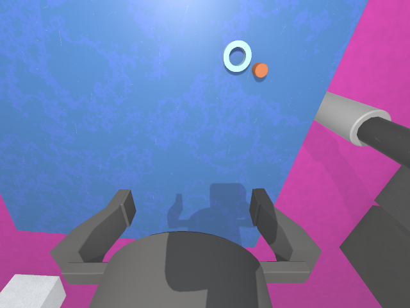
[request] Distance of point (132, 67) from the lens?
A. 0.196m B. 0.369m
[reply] B
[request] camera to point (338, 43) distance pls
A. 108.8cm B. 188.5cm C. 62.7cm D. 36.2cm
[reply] D
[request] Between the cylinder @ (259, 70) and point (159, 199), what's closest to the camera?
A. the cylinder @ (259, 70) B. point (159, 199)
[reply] A
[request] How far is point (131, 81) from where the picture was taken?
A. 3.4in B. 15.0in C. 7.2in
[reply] B
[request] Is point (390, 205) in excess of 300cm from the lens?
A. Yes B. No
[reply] B
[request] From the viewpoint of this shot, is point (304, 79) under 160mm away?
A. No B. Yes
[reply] A
